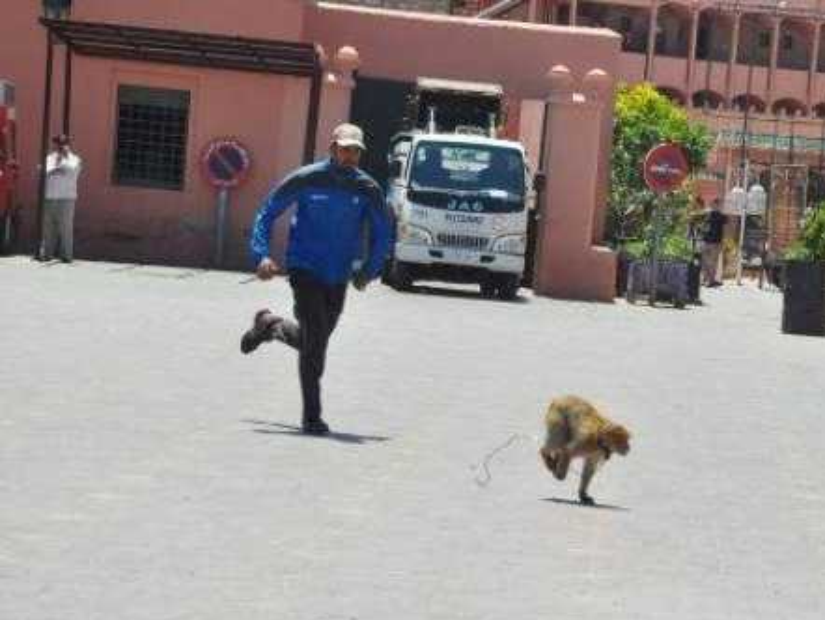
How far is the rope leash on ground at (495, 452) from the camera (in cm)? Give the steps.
Endpoints: (525, 433), (477, 485)
Physical size ≈ 36.1 cm
Apparent size = √((525 - 477)² + (485 - 433)²) = 71 px
Focal length ≈ 2910 px
Distance from the camera = focal length · physical size / apparent size = 2910 · 36.1 / 71 = 1479.6 cm
